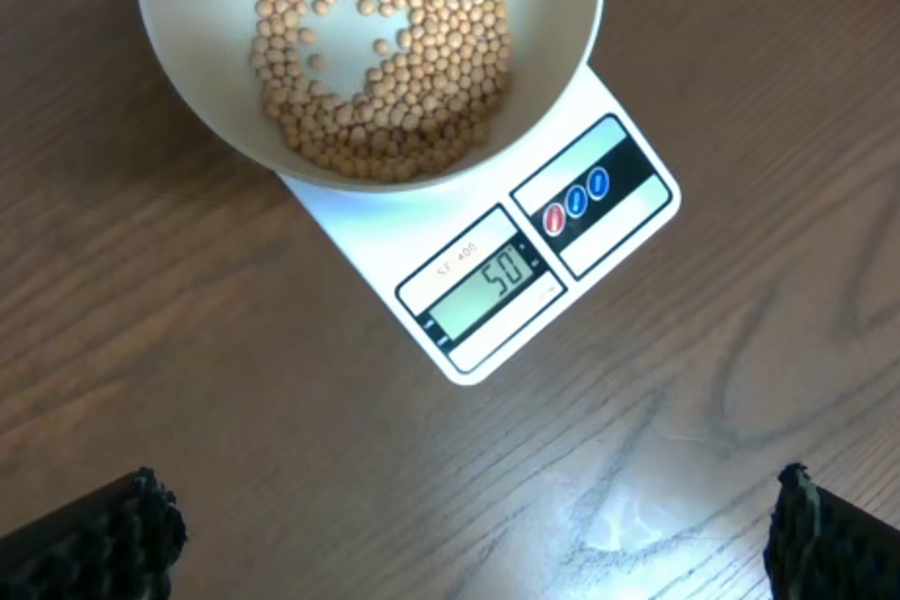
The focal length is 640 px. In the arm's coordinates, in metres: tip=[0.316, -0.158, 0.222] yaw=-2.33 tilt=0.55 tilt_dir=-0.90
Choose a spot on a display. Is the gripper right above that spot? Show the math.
Display: at (494, 278)
Spot straight below the gripper: (437, 398)
Gap right in the image ≈ 0.026 m
Gap up in the image ≈ 0.059 m
Image right, in the arm's axes = (cos(yaw), sin(yaw)) = (cos(-2.33), sin(-2.33)) = (-0.688, -0.725)
Image up, in the arm's axes = (-sin(yaw), cos(yaw)) = (0.725, -0.688)
Move = gap right × image right + gap up × image up = 0.026 × (-0.688, -0.725) + 0.059 × (0.725, -0.688) = (0.025, -0.059) m
New position = tip + move = (0.316, -0.158) + (0.025, -0.059) = (0.341, -0.217) m
Length of the move = √(0.025² + (-0.059)²) = 0.064 m
Lined up (within 0.02 m)? 0.064 ≥ 0.02, so no
